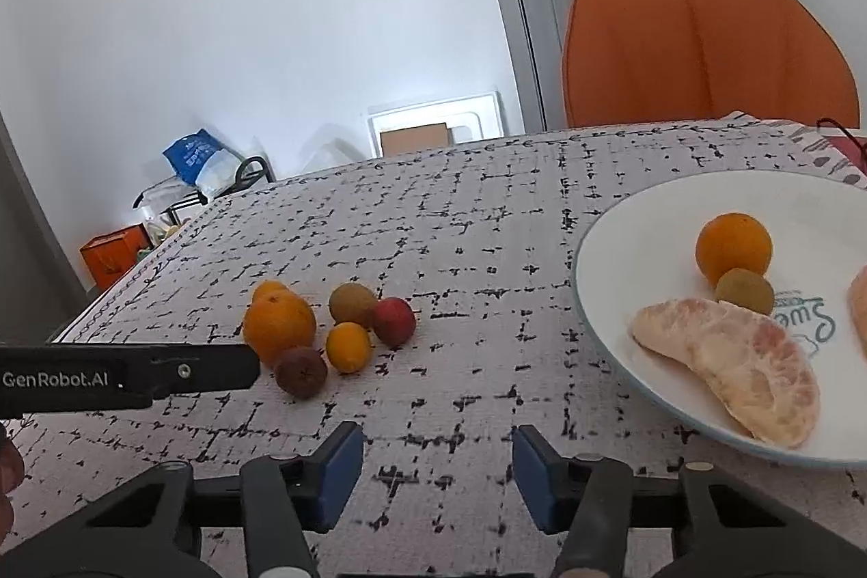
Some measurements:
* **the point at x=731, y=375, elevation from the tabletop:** 0.020m
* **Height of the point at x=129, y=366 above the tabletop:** 0.084m
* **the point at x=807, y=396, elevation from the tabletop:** 0.022m
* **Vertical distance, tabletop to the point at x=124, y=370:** 0.084m
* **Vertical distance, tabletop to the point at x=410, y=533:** 0.000m
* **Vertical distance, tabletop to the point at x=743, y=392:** 0.020m
